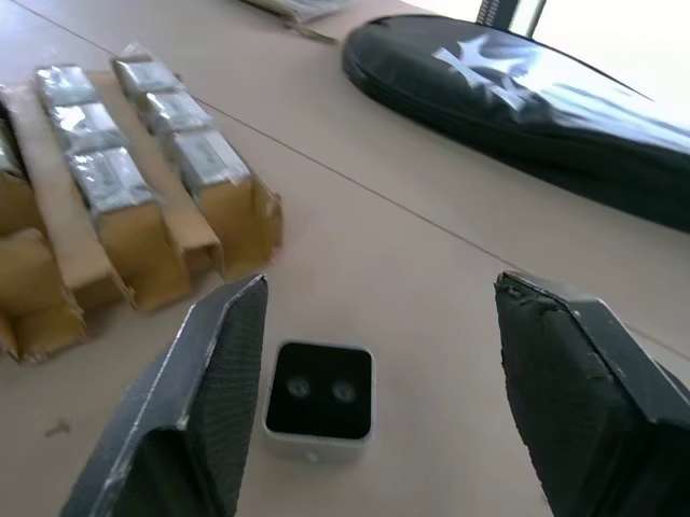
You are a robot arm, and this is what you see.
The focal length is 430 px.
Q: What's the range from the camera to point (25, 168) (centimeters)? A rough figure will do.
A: 20 centimeters
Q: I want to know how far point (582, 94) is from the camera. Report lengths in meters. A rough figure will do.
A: 0.34 meters
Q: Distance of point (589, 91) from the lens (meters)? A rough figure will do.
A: 0.35 meters
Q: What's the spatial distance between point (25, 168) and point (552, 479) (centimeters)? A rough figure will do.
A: 24 centimeters
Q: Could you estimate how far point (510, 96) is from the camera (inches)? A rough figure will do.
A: 12 inches
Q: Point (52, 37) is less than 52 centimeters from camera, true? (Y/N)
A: Y
